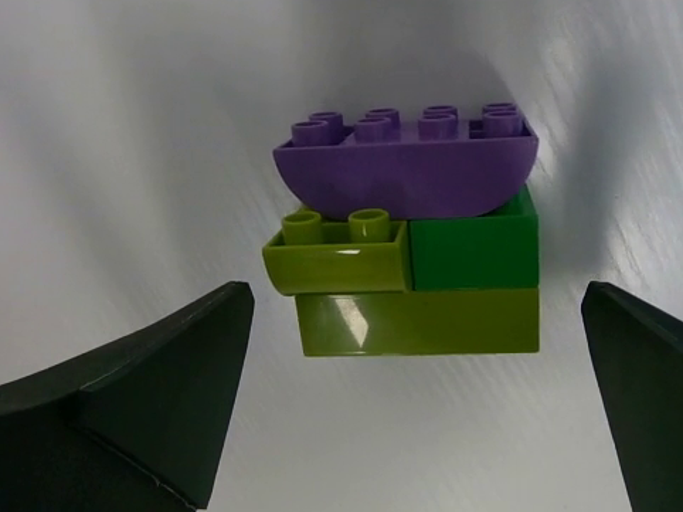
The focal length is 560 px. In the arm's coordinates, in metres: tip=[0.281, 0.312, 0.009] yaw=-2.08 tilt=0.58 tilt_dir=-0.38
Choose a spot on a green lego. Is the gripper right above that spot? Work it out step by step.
Green lego: pixel (493, 319)
Spot straight below the gripper: (416, 293)
Offset right in the picture ~ 0.020 m
Offset up in the picture ~ -0.004 m
Picture right, in the arm's axes = (cos(yaw), sin(yaw)) = (cos(-2.08), sin(-2.08)) = (-0.487, -0.873)
Picture up, in the arm's axes = (-sin(yaw), cos(yaw)) = (0.873, -0.487)
Move = offset right * picture right + offset up * picture up = 0.020 * (-0.487, -0.873) + (-0.004) * (0.873, -0.487) = (-0.013, -0.016) m
Goal = tip + move = (0.281, 0.312) + (-0.013, -0.016) = (0.268, 0.296) m
Distance to move = sqrt((-0.013)**2 + (-0.016)**2) = 0.021 m
Lined up (within 0.02 m)? 0.021 >= 0.02, so no
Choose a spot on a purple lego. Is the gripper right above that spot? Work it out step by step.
Purple lego: pixel (431, 166)
Spot straight below the gripper: (416, 293)
Offset right in the picture ~ 0.005 m
Offset up in the picture ~ 0.036 m
Picture right, in the arm's axes = (cos(yaw), sin(yaw)) = (cos(-2.08), sin(-2.08)) = (-0.487, -0.873)
Picture up, in the arm's axes = (-sin(yaw), cos(yaw)) = (0.873, -0.487)
Move = offset right * picture right + offset up * picture up = 0.005 * (-0.487, -0.873) + 0.036 * (0.873, -0.487) = (0.029, -0.022) m
Goal = tip + move = (0.281, 0.312) + (0.029, -0.022) = (0.310, 0.290) m
Distance to move = sqrt(0.029**2 + (-0.022)**2) = 0.036 m
Lined up (within 0.02 m)? 0.036 >= 0.02, so no
